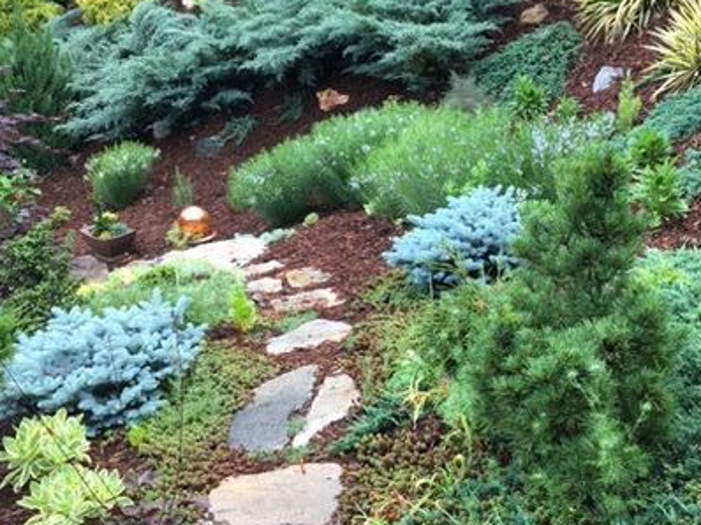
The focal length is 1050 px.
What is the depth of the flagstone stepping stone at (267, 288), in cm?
556.6
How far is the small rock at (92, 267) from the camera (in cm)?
737.5
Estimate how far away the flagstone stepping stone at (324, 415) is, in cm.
413.7
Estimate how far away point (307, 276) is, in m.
5.582
